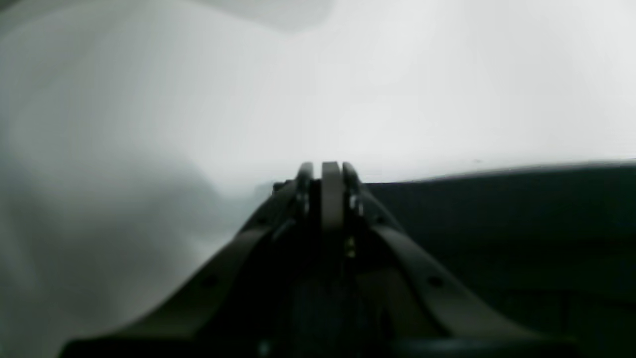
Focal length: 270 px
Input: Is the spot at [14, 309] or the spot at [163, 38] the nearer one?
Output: spot at [14, 309]
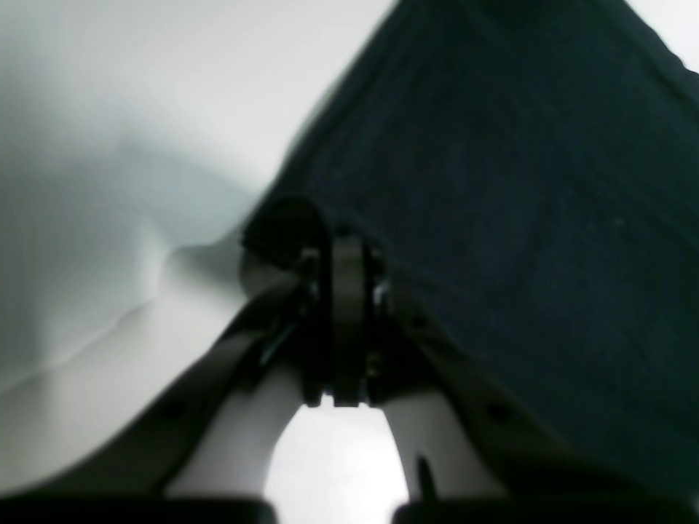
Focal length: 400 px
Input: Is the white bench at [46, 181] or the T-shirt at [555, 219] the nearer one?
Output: white bench
